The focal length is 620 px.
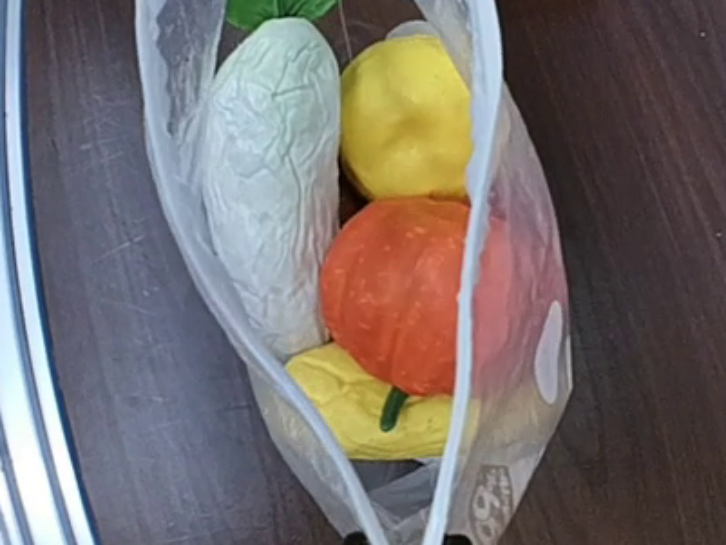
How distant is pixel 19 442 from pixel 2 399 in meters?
0.03

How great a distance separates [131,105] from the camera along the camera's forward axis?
1.139 ft

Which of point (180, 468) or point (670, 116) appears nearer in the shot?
point (180, 468)

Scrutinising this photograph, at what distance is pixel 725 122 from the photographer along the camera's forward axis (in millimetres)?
353

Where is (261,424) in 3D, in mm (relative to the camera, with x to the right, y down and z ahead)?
(-54, 81, 318)

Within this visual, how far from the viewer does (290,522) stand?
31.0cm

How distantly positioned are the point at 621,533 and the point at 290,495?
0.613 ft

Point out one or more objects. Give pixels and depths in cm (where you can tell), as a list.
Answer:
- orange fruit (397, 297): 17.3 cm
- zipper (482, 78)

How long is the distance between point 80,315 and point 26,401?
0.201 feet

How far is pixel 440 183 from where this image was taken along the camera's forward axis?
21.1cm

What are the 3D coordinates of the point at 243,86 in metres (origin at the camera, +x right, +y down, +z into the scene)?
(-0.039, -0.059, 0.187)

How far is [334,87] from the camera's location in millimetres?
201

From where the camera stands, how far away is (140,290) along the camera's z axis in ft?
1.08

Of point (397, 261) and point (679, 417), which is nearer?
point (397, 261)

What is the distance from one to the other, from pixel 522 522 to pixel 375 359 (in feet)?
0.61

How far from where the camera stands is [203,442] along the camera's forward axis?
1.036 ft

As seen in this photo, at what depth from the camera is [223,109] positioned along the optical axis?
7.46 inches
